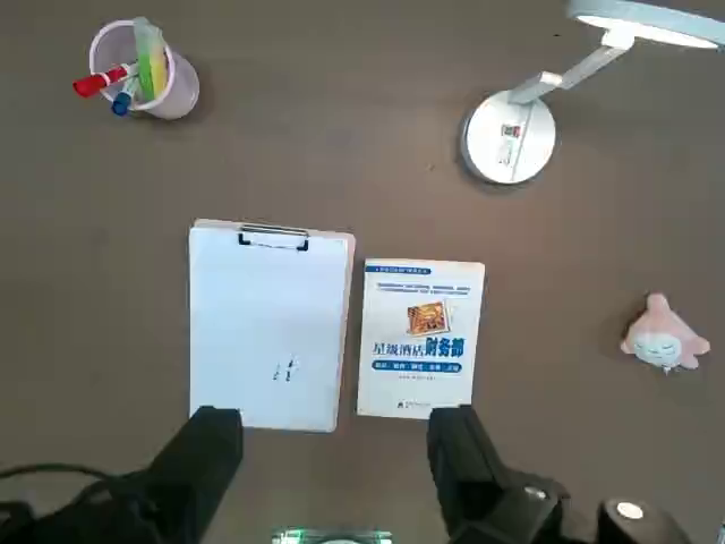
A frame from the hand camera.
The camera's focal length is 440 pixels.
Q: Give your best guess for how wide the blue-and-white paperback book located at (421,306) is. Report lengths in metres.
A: 0.168 m
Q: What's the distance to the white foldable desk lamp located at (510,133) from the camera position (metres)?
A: 0.567 m
